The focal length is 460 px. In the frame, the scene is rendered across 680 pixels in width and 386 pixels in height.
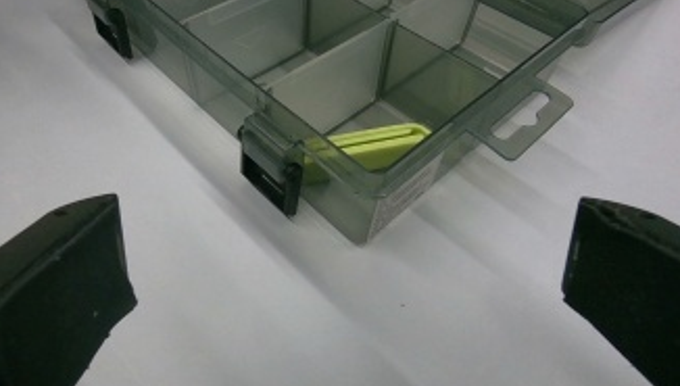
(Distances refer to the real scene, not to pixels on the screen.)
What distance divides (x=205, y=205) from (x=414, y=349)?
0.087 m

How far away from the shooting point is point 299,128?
0.442 ft

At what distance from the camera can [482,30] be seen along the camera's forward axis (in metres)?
0.225

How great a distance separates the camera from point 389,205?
0.148 metres

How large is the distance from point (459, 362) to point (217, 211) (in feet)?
0.310

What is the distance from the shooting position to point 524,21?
0.208 meters

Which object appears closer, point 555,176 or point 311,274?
point 311,274

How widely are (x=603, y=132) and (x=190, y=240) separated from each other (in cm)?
17.9

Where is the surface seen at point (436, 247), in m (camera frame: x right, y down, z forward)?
(0.034, 0.019, 0.163)

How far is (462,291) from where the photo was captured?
153 mm

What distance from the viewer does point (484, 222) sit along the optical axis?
171mm

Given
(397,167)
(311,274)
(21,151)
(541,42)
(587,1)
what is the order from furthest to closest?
(587,1) > (541,42) > (21,151) > (311,274) > (397,167)

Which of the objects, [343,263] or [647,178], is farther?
[647,178]

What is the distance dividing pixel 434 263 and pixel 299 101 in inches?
2.93

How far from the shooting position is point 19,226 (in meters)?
0.152

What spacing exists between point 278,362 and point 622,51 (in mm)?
233

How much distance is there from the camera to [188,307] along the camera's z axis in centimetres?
14.1

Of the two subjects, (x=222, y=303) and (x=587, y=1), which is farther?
(x=587, y=1)

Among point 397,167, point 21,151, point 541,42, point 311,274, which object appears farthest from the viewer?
point 541,42

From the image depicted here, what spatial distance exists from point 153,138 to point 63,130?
0.128 feet

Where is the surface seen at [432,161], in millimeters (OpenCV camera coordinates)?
(30, -10, 150)

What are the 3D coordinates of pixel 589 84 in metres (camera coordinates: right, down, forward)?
(0.119, -0.052, 0.225)

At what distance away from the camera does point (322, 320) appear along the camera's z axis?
143mm
